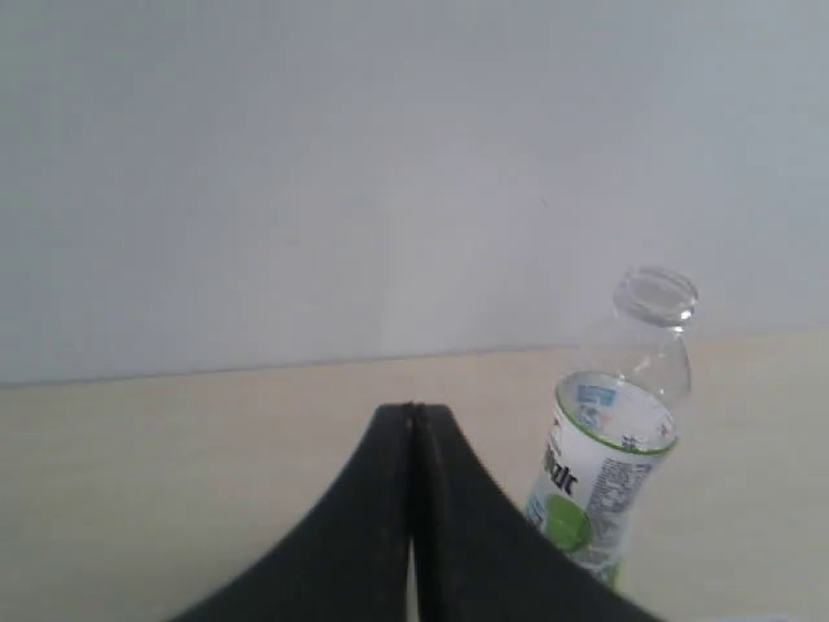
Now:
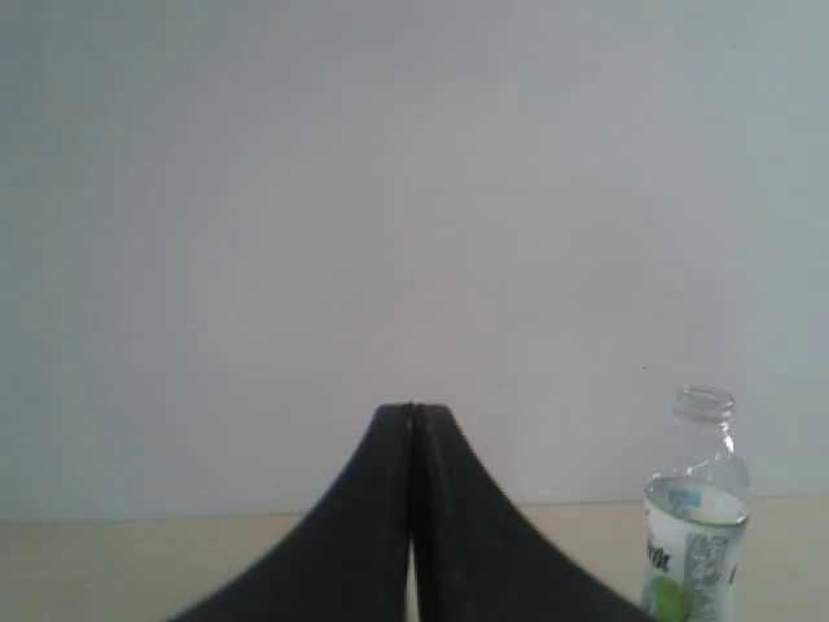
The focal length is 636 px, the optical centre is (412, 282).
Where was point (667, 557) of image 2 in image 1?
[573, 479]
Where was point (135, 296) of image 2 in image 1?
out of view
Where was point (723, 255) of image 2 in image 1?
[666, 78]
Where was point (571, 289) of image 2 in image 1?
[479, 109]
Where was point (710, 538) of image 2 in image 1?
[632, 466]
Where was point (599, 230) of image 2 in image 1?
[527, 27]
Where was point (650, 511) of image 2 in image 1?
[561, 423]
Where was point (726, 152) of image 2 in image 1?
out of view
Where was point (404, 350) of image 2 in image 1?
[247, 179]
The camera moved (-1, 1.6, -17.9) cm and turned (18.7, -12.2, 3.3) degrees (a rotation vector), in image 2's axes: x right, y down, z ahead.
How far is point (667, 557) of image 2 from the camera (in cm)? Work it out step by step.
In image 1: (573, 479)
Lens distortion: small
Without the rotation = (573, 479) rotated by (-18.7, 12.2, -3.3) degrees = (798, 760)
Parallax in y = 760 − 557 = 203 px
Pixels from centre = 760 − 282 = 478 px
Depth = (focal length × move down − pixels from centre × move ahead) ÷ parallax = (636 × 1.6 − 478 × (-17.9)) ÷ 203 = (1017.6 − (-8556.2)) ÷ 203 = 9573.8 ÷ 203 = 47.2 cm
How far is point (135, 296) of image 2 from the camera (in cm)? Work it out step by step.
In image 1: out of view, so can't triangulate
Depth by eye ≈ 63.2 cm
